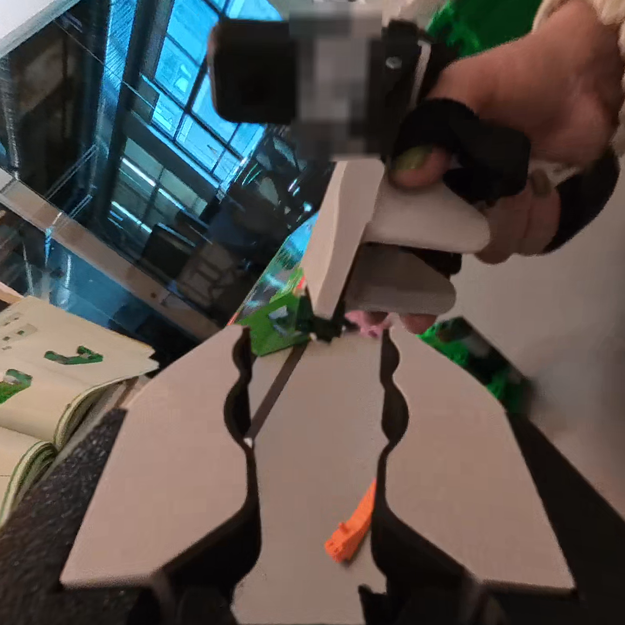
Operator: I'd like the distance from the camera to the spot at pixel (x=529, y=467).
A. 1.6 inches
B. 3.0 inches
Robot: B
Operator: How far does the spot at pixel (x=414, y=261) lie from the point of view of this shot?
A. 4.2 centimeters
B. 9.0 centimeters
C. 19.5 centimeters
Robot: C
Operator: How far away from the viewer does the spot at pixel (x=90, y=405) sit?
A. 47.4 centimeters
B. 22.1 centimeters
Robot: A
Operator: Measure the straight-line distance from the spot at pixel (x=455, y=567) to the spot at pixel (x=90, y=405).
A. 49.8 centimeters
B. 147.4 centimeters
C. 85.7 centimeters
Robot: A
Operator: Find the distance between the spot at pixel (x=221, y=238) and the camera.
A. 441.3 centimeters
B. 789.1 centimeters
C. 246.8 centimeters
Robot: A
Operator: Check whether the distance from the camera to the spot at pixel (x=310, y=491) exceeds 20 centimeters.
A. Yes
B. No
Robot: A
